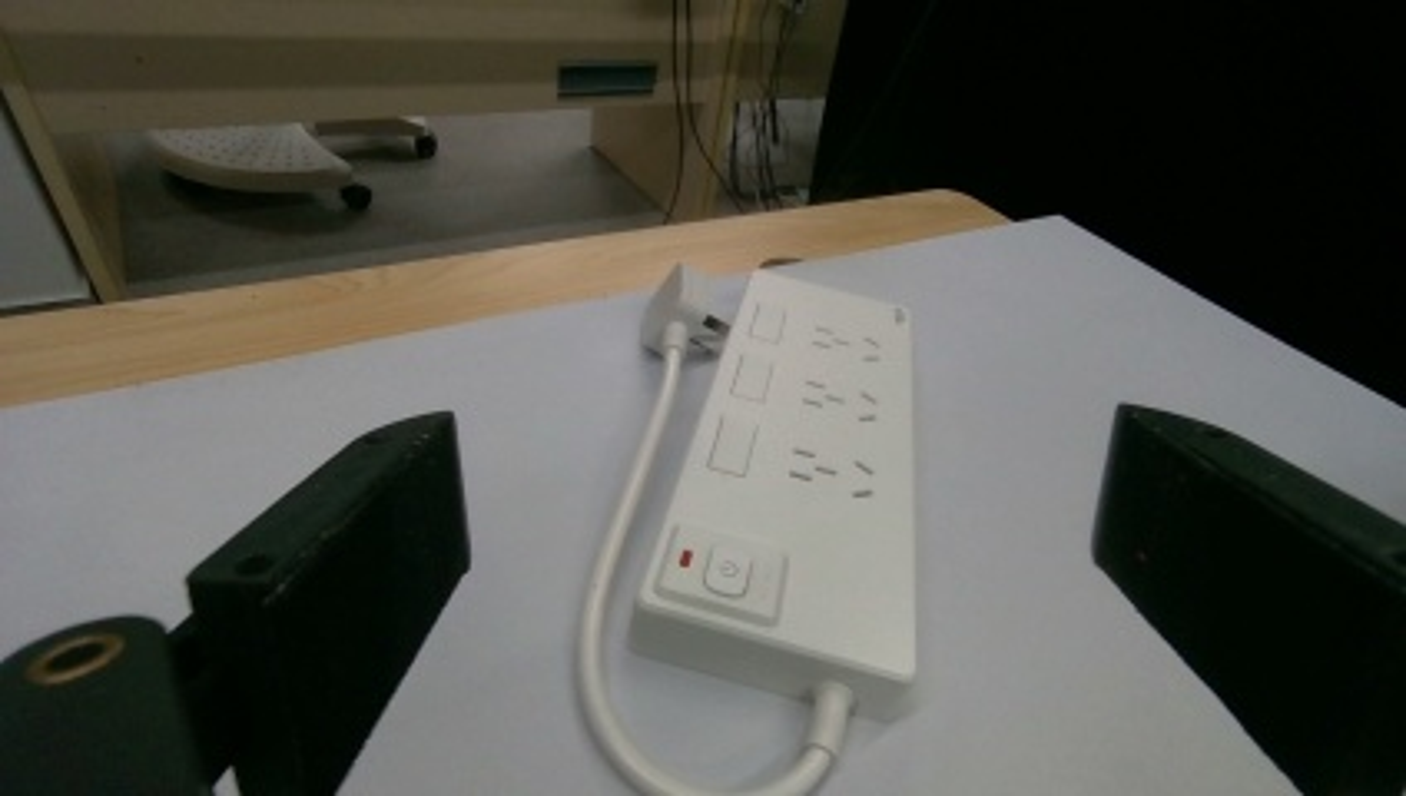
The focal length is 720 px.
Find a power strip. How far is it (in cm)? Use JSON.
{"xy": [777, 592], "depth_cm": 22.0}
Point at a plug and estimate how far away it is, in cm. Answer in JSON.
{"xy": [681, 300], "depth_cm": 32.6}
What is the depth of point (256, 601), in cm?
6.0
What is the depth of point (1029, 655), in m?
0.248
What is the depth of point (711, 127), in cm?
161.9
